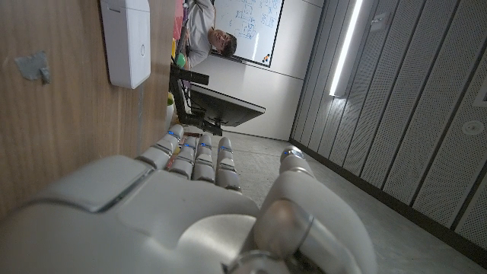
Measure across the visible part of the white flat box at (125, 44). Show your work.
Real size ≈ 6.0 cm
Edge pixels: (105, 45), (150, 43)
Apparent size = sqrt((150 - 105)^2 + (45 - 43)^2) = 45 px
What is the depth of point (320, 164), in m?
1.905
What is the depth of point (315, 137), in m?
2.053
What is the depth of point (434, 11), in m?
1.116
